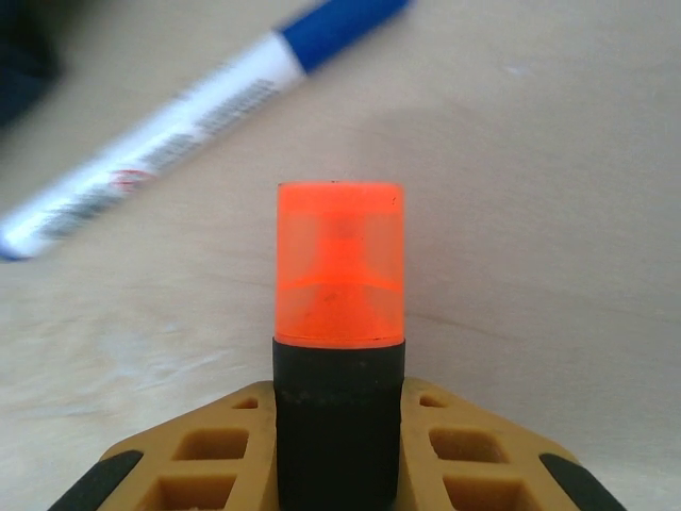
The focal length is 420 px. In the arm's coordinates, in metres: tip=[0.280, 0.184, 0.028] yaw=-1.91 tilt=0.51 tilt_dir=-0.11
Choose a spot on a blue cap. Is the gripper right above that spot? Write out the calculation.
Blue cap: pixel (338, 32)
Going straight down, the gripper lands at: (341, 404)
Error right in the picture ≈ -0.003 m
Error up in the picture ≈ 0.091 m
Picture right, in the arm's axes = (cos(yaw), sin(yaw)) = (cos(-1.91), sin(-1.91)) = (-0.333, -0.943)
Picture up, in the arm's axes = (-sin(yaw), cos(yaw)) = (0.943, -0.333)
Move = error right * picture right + error up * picture up = -0.003 * (-0.333, -0.943) + 0.091 * (0.943, -0.333) = (0.087, -0.027) m
Target = tip + move = (0.280, 0.184) + (0.087, -0.027) = (0.367, 0.157) m
Length of the move = sqrt(0.087^2 + (-0.027)^2) = 0.091 m
Lined up (within 0.02 m)? 0.091 >= 0.02, so no
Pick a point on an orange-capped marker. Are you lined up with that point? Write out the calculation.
Orange-capped marker: pixel (341, 266)
Going straight down, the gripper lands at: (341, 404)
Error right in the picture ≈ 0.003 m
Error up in the picture ≈ 0.032 m
Picture right, in the arm's axes = (cos(yaw), sin(yaw)) = (cos(-1.91), sin(-1.91)) = (-0.333, -0.943)
Picture up, in the arm's axes = (-sin(yaw), cos(yaw)) = (0.943, -0.333)
Move = error right * picture right + error up * picture up = 0.003 * (-0.333, -0.943) + 0.032 * (0.943, -0.333) = (0.029, -0.013) m
Target = tip + move = (0.280, 0.184) + (0.029, -0.013) = (0.309, 0.171) m
Length of the move = sqrt(0.029^2 + (-0.013)^2) = 0.032 m
Lined up (within 0.02 m)? 0.032 >= 0.02, so no
